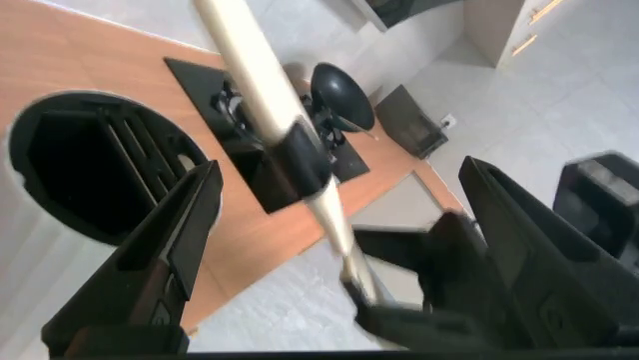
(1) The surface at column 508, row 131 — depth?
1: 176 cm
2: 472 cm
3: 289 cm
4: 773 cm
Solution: 1
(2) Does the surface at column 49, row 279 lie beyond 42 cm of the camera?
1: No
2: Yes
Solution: 1
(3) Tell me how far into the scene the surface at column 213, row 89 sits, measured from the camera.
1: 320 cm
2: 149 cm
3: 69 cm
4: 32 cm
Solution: 3
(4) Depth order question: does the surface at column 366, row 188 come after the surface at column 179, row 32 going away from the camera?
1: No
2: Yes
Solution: 2
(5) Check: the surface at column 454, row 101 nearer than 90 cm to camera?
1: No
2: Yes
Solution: 1
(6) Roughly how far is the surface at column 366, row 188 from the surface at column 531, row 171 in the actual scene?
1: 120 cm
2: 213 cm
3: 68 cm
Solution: 1
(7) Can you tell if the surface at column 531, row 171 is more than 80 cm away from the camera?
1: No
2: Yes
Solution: 2
